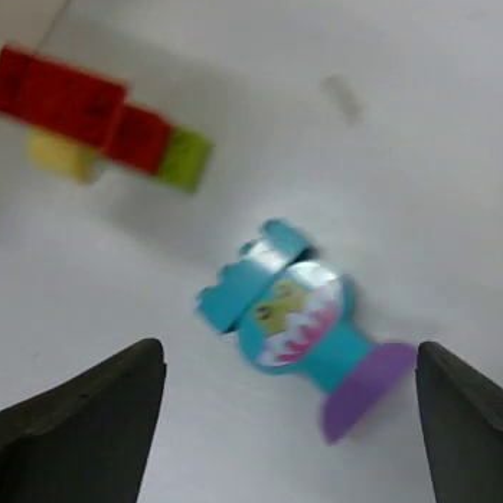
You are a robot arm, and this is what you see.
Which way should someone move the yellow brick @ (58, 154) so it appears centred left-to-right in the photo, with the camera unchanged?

right

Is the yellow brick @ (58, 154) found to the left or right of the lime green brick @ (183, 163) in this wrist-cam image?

left

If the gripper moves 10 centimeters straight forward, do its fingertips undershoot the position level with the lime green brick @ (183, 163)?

yes

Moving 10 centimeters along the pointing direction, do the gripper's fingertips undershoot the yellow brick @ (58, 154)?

yes

